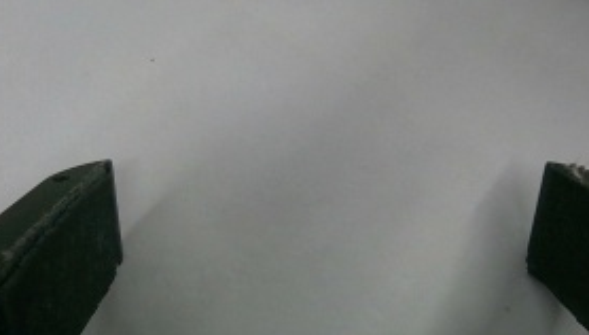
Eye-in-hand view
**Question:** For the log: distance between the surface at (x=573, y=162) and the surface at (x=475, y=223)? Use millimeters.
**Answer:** 30 mm

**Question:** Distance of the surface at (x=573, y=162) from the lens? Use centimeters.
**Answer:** 10.9 cm

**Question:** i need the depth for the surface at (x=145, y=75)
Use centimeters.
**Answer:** 11.8 cm

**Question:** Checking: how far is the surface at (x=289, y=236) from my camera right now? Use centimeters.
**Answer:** 10.1 cm

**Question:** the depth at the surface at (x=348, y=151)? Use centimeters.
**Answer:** 11.0 cm

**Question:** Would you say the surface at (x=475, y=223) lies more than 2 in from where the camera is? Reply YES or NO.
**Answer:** YES

